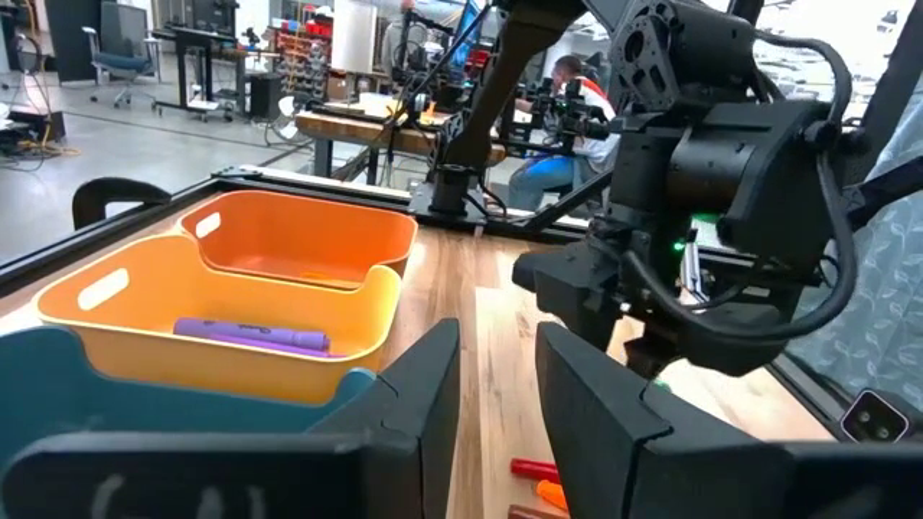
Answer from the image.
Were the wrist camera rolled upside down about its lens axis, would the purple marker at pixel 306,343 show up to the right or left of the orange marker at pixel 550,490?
Right
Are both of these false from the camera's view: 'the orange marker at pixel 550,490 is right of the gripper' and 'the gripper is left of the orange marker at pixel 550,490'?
No
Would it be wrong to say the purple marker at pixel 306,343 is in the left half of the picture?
No
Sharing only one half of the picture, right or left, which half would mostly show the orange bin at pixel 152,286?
Left
